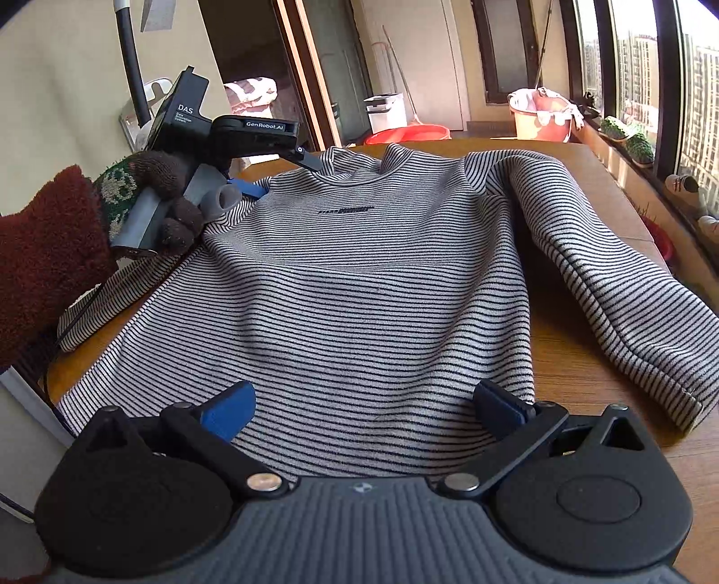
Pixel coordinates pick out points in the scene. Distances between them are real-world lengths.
### Tell me the distance between pixel (441, 464) and pixel (155, 329).
Around 0.251 m, point to point.

### Work out how far pixel (397, 277) is from the camera's viewpoint.
Looks like 0.233 m.

### Say which is nearer to the lens: pixel (511, 338) or pixel (264, 94).
Pixel (511, 338), it seems.

### Q: distance between pixel (233, 190) and pixel (331, 303)?
Somewhere around 0.176 m.

### In the actual world, pixel (264, 94) is how far from pixel (397, 277)?
Looks like 2.144 m.

